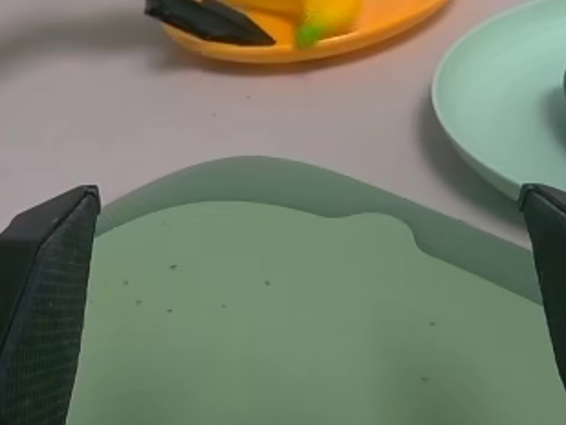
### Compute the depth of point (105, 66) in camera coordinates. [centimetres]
Approximately 44.5 centimetres

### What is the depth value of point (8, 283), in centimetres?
Approximately 9.3 centimetres

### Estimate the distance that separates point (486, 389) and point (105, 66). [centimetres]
Approximately 32.1 centimetres

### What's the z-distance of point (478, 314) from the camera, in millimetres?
Approximately 235 millimetres

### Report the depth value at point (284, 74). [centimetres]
Approximately 39.7 centimetres

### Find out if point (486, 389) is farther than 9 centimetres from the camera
Yes

